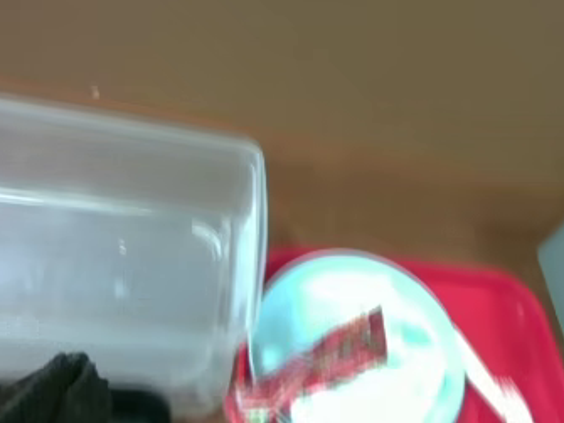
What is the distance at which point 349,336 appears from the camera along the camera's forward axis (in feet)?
1.373

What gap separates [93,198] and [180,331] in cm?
15.0

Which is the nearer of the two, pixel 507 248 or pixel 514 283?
pixel 514 283

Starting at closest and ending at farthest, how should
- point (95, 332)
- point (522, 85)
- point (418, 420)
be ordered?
point (95, 332) → point (418, 420) → point (522, 85)

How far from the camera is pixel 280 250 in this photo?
1.677ft

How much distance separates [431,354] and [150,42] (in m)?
0.404

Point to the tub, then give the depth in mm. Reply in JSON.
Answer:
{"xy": [32, 255], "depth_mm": 477}

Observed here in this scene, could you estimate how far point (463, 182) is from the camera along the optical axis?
656 millimetres

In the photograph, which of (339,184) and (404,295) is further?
(339,184)

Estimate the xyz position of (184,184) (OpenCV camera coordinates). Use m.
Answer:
(-0.083, -0.024, 0.497)

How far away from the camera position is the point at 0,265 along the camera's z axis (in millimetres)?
467

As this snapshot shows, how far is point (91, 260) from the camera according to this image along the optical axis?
485 millimetres

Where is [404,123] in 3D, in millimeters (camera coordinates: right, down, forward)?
(144, -102, 623)

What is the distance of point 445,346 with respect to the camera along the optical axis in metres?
0.476

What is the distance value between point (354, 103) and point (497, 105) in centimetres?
16.7

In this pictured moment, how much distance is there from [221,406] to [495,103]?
0.431 metres

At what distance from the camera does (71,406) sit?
0.303 feet

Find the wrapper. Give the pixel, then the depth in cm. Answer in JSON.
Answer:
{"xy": [319, 361], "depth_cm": 40.9}

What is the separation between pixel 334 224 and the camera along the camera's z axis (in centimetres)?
56.7
